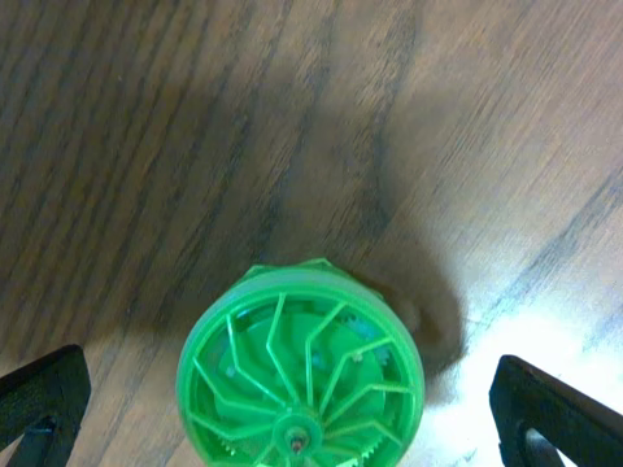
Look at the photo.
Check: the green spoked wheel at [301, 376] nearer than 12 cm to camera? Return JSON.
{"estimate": true}
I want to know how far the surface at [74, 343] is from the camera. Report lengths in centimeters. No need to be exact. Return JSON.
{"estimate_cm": 11}
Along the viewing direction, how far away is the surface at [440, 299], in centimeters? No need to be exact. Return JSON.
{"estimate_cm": 11}
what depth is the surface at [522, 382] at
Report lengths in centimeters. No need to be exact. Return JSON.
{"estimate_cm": 9}
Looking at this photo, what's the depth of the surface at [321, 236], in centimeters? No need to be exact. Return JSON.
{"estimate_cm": 10}
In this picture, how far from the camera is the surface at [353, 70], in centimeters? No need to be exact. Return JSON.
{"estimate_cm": 10}
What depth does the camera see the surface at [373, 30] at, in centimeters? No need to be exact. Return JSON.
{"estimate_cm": 10}
